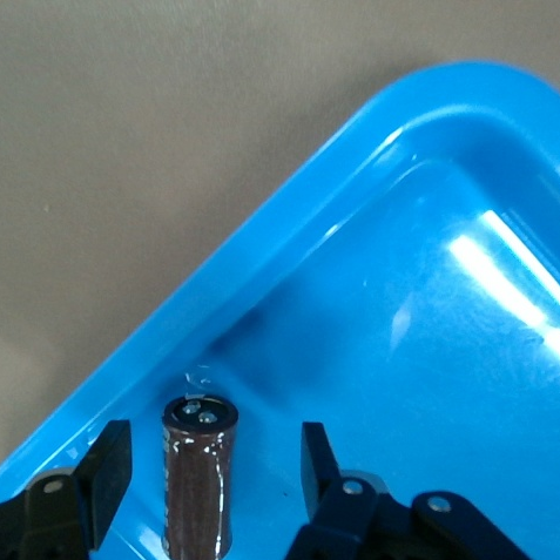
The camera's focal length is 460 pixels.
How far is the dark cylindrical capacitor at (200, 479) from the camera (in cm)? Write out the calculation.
Real size ≈ 2.3 cm
Edges: (166, 479), (229, 479)
Apparent size = 229 - 166 = 63 px
Distance = focal length · real size / apparent size = 460 · 2.3 / 63 = 16.8 cm
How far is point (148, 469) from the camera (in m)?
0.20
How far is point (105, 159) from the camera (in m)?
0.17
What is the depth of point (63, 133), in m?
0.17
